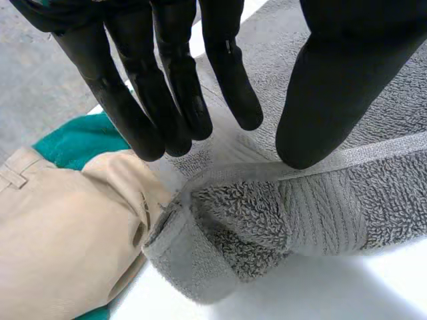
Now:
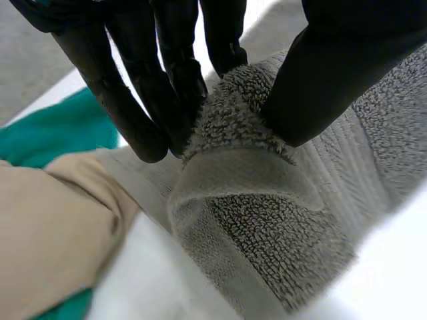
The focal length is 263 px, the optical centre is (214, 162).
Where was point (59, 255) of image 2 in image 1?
[74, 262]
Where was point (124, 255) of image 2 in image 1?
[148, 270]
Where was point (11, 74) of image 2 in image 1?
[72, 86]
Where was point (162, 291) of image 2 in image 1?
out of view
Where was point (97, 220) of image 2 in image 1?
[120, 224]
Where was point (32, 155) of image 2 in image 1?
[76, 157]
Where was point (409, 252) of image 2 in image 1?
out of view
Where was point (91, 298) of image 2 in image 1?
[105, 319]
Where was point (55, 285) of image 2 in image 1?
[64, 297]
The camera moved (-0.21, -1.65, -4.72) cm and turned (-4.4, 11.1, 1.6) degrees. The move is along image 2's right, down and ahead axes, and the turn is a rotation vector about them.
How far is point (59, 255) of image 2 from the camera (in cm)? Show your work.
Match in image 1: (74, 262)
Lens distortion: small
Without the rotation = (74, 262) rotated by (4.4, -11.1, -1.6) degrees = (9, 256)
Shift in x = 9 − 59 = -50 px
Pixels from centre = 9 − 214 = -205 px
Depth = (focal length × move right − pixels from centre × move ahead) / shift = (263 × (-0.21) − (-205) × (-4.72)) / (-50) = (-55.23 − 967.6) / (-50) = -1022.83 / (-50) = 20.5 cm
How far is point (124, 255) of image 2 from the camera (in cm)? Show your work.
Match in image 1: (148, 270)
Lens distortion: small
Without the rotation = (148, 270) rotated by (4.4, -11.1, -1.6) degrees = (96, 256)
Shift in x = 96 − 124 = -28 px
Pixels from centre = 96 − 214 = -118 px
Depth = (focal length × move right − pixels from centre × move ahead) / shift = (263 × (-0.21) − (-118) × (-4.72)) / (-28) = (-55.23 − 556.96) / (-28) = -612.19 / (-28) = 21.9 cm
